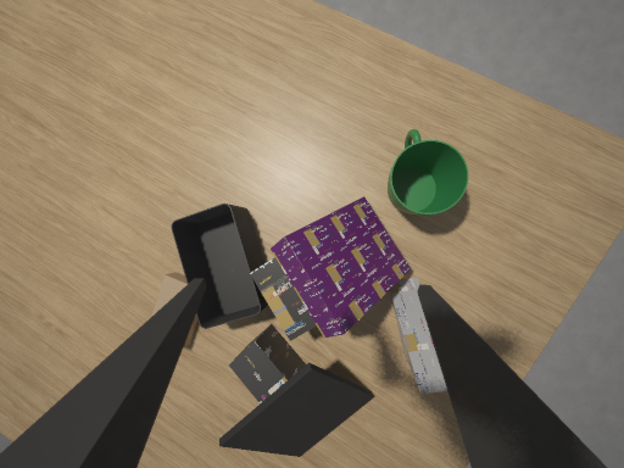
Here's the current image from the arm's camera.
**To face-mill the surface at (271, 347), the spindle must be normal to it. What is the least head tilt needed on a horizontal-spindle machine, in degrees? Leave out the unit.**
0

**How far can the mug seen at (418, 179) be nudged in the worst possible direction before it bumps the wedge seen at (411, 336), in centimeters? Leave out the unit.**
10.1

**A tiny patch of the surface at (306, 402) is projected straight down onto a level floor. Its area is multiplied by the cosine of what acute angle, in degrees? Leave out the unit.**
42

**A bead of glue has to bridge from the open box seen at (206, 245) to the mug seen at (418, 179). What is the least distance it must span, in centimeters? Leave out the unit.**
22.2

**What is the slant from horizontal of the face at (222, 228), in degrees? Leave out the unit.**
0

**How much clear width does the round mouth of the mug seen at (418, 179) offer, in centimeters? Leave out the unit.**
8.7

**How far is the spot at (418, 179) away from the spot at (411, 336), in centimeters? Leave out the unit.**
23.6

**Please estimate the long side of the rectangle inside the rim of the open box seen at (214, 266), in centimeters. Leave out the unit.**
16.9

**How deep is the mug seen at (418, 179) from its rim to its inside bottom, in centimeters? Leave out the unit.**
10.2

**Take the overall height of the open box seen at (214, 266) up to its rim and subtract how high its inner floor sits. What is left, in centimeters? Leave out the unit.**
7.1

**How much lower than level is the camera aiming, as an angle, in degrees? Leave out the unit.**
81

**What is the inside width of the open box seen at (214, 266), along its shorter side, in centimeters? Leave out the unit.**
9.8

